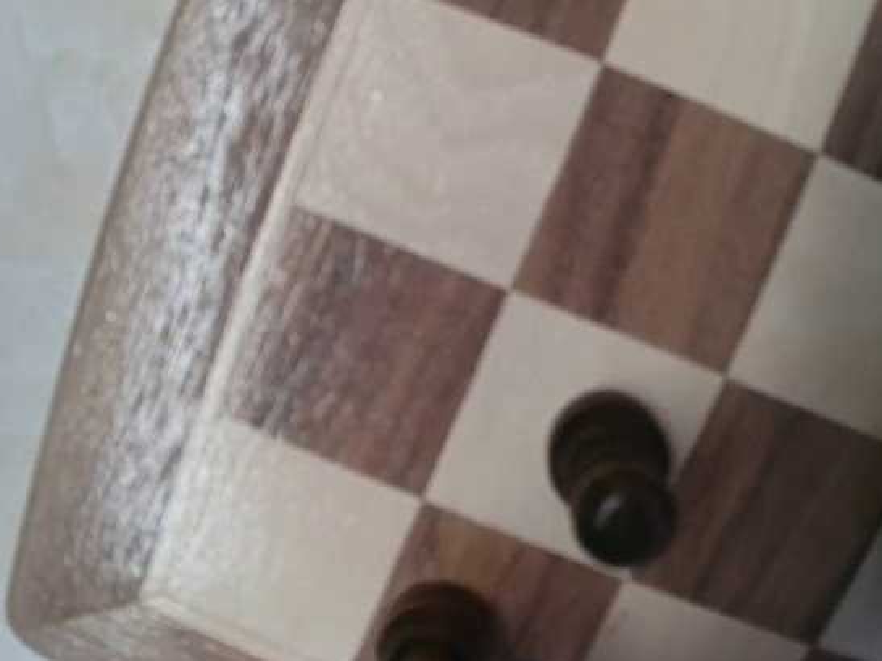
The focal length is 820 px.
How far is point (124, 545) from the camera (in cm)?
11.4
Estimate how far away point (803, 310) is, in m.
0.10
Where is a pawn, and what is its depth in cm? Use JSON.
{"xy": [441, 626], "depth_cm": 10.2}
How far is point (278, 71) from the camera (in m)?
0.10
